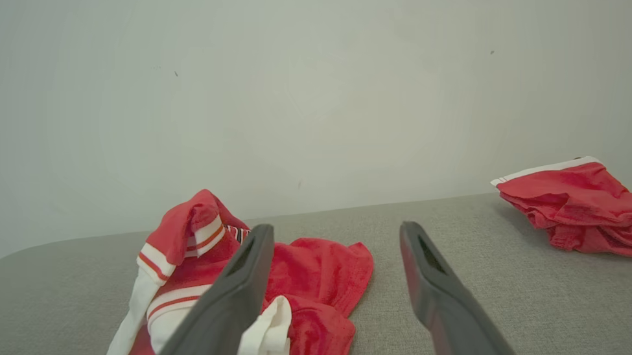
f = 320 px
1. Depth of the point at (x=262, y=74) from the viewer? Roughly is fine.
Roughly 63 centimeters.
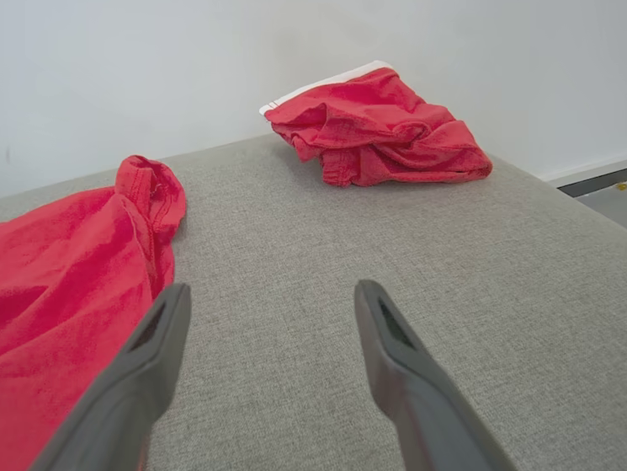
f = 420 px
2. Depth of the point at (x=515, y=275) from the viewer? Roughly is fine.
Roughly 25 centimeters.
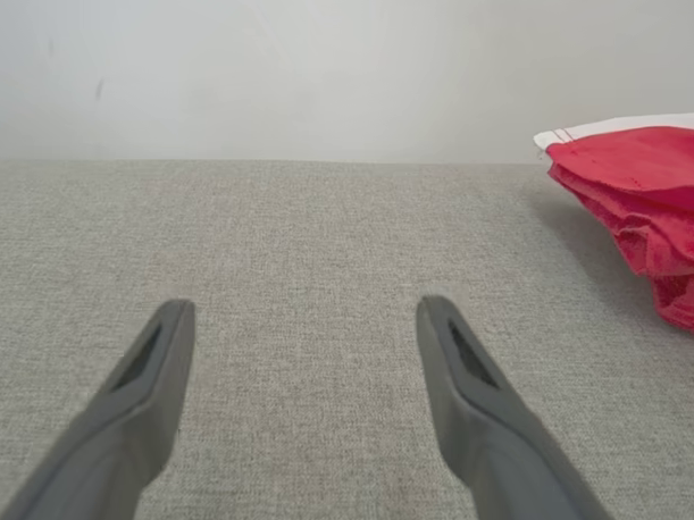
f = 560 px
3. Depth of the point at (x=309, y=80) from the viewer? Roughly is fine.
Roughly 50 centimeters.
